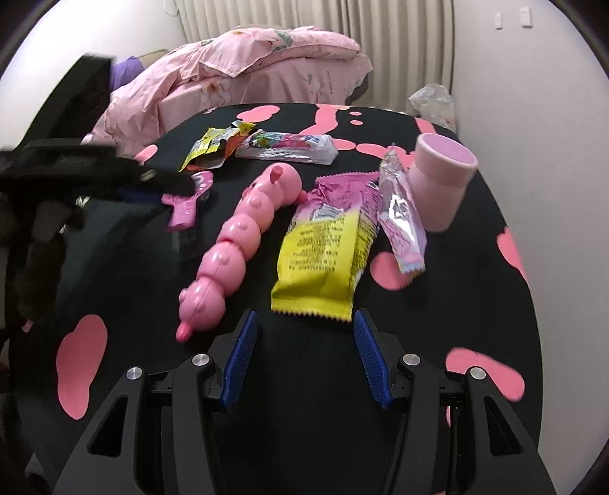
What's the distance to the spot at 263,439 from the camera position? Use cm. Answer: 9.0
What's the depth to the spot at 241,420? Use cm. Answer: 9.6
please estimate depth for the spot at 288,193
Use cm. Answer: 17.0
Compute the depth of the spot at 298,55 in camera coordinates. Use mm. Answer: 433
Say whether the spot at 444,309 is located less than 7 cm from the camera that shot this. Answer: No
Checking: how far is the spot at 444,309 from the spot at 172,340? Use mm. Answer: 173
